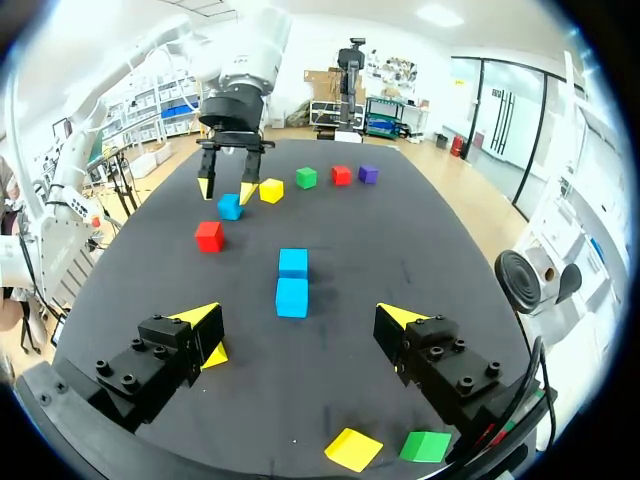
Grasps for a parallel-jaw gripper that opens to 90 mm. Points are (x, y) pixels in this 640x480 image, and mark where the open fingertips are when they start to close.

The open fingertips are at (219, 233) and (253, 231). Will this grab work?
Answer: No

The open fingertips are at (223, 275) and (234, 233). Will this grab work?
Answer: No

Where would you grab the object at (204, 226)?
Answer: [[195, 241], [228, 241]]

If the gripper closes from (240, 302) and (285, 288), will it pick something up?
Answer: No

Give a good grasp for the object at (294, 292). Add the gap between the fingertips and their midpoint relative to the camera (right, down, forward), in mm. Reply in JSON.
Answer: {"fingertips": [[268, 300], [315, 302]], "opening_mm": 50, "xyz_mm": [-14, 73, 212]}

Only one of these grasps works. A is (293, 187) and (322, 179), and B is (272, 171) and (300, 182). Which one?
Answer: A

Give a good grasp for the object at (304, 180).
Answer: [[291, 181], [321, 182]]

